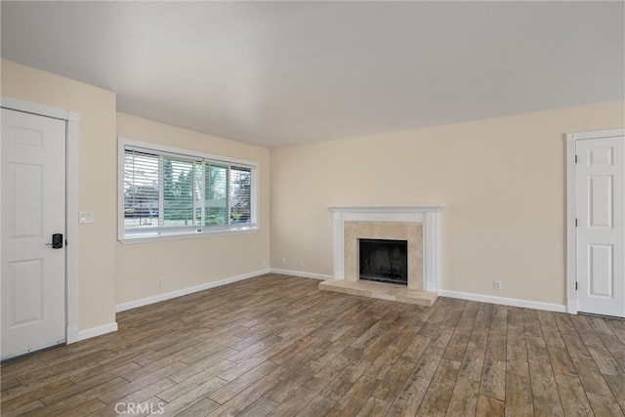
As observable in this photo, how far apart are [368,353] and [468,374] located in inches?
31.6

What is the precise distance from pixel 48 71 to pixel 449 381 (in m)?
4.33

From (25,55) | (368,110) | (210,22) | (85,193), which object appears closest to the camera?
(210,22)

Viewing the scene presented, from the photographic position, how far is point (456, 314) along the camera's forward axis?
379cm

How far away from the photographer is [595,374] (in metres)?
2.41

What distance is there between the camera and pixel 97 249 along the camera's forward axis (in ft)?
10.5

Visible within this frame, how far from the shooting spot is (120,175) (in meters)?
3.92

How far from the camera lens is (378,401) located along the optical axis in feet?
6.82

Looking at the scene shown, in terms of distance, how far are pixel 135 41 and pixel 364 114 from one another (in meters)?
2.69

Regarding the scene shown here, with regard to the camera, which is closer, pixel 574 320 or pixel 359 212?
pixel 574 320

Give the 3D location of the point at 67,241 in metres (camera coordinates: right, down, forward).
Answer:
(-2.37, 0.32, 3.00)

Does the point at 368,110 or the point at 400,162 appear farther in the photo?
the point at 400,162

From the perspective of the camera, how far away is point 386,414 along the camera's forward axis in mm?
1952

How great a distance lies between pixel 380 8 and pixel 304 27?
1.74ft

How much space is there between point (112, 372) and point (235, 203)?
3.53 m

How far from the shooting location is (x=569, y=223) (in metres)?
3.79

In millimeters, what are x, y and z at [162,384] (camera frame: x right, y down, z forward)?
(-1111, 1302, 2291)

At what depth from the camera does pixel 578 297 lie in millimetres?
3766

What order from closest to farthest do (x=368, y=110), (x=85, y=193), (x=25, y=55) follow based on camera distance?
1. (x=25, y=55)
2. (x=85, y=193)
3. (x=368, y=110)

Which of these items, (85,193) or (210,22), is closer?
(210,22)

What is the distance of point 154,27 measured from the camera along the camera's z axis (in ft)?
7.04

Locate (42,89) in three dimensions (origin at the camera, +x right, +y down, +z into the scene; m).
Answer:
(-2.48, -1.09, 2.84)

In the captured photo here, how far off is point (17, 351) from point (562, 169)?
6047mm
